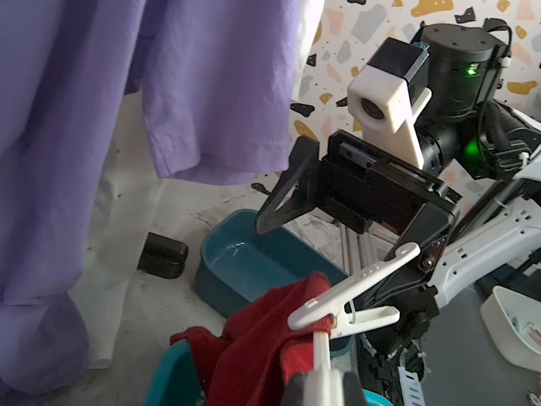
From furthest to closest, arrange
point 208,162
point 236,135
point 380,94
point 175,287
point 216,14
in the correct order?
1. point 175,287
2. point 208,162
3. point 236,135
4. point 216,14
5. point 380,94

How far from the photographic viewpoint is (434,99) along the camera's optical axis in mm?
288

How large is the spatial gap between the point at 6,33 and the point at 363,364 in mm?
535

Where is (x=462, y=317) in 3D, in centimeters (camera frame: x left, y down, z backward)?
(-42.5, 23.7, -75.9)

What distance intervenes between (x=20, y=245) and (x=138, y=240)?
141 millimetres

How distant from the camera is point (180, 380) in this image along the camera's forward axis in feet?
1.163

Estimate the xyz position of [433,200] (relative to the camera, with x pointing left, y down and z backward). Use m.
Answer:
(-0.114, -0.001, -0.239)

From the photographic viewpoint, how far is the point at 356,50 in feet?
2.209

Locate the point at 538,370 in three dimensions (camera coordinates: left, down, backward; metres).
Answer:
(-0.568, 0.334, -0.705)

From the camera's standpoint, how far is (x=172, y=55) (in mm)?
232

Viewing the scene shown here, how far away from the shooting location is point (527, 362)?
691 millimetres

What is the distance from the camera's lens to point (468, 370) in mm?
649

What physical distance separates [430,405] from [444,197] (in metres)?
0.460

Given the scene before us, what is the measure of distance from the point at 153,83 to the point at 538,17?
2.367ft

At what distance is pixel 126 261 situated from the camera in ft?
1.555

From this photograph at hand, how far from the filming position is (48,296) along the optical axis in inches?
13.95

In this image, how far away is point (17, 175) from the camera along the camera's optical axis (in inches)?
12.32

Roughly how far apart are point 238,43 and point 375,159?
0.128 m

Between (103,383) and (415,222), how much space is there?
1.165 feet

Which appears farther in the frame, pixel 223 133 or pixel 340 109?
pixel 340 109

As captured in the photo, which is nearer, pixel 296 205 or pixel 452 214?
pixel 452 214

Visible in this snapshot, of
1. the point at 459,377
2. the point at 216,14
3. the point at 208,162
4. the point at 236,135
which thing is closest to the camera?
the point at 216,14
